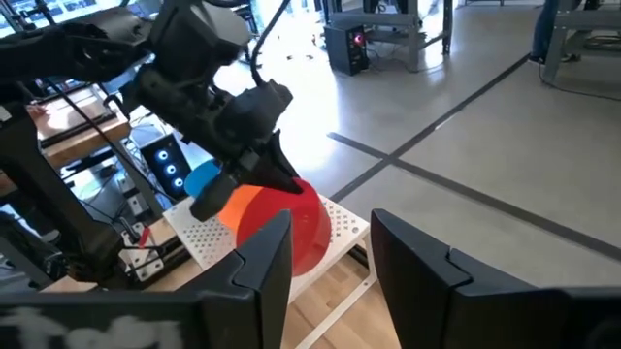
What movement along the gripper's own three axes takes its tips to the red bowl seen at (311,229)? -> 0.3 inches to the left, 5.5 inches down, 9.1 inches forward
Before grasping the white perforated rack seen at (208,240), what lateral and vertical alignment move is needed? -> 6.8 inches to the left, 8.9 inches down
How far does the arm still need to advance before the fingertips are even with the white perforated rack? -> 13.3 inches
